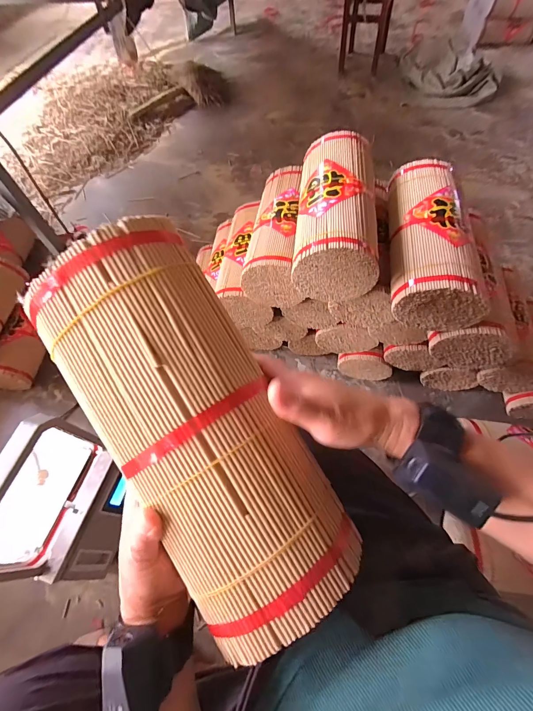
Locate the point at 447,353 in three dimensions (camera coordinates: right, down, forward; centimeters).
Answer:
(35.2, -0.5, 61.7)

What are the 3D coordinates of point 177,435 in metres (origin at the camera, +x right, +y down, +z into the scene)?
(-0.062, 0.056, 0.221)

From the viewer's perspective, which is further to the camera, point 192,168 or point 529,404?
point 192,168

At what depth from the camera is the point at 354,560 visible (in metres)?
0.241

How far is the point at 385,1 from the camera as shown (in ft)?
5.748

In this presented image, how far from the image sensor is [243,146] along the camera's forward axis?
62.64 inches

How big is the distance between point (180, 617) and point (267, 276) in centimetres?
50.9

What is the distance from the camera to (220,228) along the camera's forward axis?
0.969 m

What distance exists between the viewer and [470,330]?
547 millimetres

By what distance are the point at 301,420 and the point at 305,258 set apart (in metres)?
0.335

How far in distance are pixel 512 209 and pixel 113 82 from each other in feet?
7.381

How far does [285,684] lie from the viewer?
26.3 centimetres

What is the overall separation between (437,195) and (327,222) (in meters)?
0.226

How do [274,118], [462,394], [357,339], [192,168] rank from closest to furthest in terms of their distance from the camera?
[357,339] < [462,394] < [192,168] < [274,118]

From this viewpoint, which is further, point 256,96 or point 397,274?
point 256,96

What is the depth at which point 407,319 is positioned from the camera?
0.544 m

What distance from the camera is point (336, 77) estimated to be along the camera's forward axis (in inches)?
75.94

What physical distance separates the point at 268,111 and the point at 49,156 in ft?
3.867

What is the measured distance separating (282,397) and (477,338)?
49.6 cm

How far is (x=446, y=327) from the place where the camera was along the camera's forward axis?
1.822 ft

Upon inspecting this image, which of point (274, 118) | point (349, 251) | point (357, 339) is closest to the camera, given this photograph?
point (349, 251)

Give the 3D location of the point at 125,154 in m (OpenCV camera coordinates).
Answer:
(-0.708, -1.008, 1.592)

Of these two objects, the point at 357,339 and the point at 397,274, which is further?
the point at 357,339
